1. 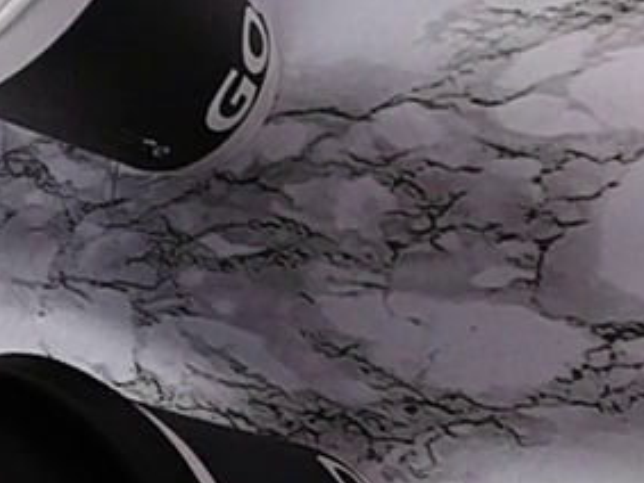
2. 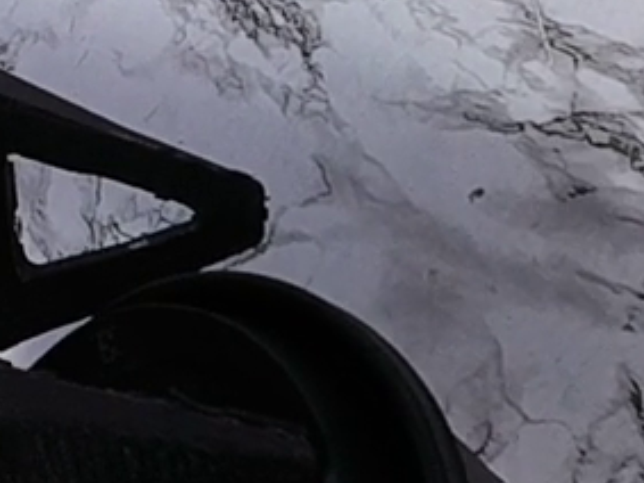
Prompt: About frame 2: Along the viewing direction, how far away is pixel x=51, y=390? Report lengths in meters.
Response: about 0.080 meters

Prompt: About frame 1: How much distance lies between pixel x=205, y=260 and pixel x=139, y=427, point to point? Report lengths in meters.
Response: about 0.136 meters

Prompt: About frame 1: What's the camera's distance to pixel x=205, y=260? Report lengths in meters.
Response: about 0.242 meters

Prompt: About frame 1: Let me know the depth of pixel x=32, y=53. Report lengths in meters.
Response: about 0.158 meters

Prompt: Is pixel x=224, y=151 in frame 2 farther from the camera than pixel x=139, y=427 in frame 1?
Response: yes

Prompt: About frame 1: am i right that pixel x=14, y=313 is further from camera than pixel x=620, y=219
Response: yes

